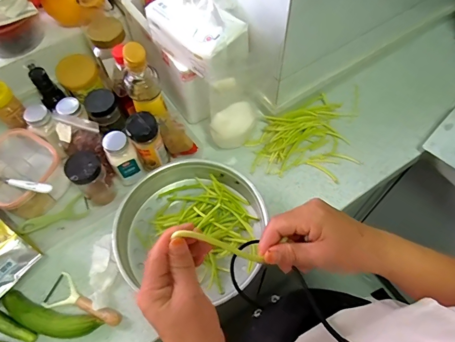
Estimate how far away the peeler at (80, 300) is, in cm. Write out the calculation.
Opposite edges: (62, 275), (117, 311)
Real size: about 11.0 cm
Size in the image = sqrt((117 - 62)^2 + (311 - 275)^2) = 66 px
Focal length: about 350 px
Distance = focal length * real size / size in the image = 350 * 11.0 / 66 = 58.3 cm
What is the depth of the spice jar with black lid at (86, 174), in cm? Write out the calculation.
Opposite edges: (70, 155), (113, 199)
Real size: about 11.2 cm
Size in the image = sqrt((113 - 70)^2 + (199 - 155)^2) = 62 px
Distance = focal length * real size / size in the image = 350 * 11.2 / 62 = 63.2 cm
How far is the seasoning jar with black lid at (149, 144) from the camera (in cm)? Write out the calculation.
Opposite edges: (136, 112), (160, 166)
Real size: about 10.9 cm
Size in the image = sqrt((160 - 136)^2 + (166 - 112)^2) = 59 px
Distance = focal length * real size / size in the image = 350 * 10.9 / 59 = 64.7 cm
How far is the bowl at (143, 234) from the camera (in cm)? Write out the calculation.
Opposite edges: (112, 225), (266, 225)
Real size: about 27.3 cm
Size in the image = 266 - 112 = 154 px
Distance = focal length * real size / size in the image = 350 * 27.3 / 154 = 62.0 cm
